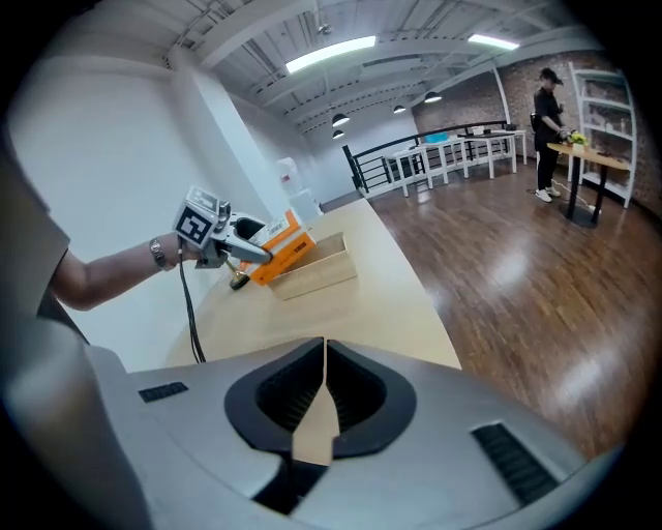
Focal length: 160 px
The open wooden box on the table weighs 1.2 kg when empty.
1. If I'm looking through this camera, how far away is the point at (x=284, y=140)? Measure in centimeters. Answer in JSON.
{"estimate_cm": 307.4}
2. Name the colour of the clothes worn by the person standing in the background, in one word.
Black
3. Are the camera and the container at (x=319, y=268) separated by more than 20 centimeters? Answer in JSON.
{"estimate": true}
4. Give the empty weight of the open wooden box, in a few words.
1.2 kg
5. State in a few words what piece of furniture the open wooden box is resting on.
A light wooden table
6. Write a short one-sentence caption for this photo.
A person uses a hand-held gripper at a table while someone else stands across a large room.
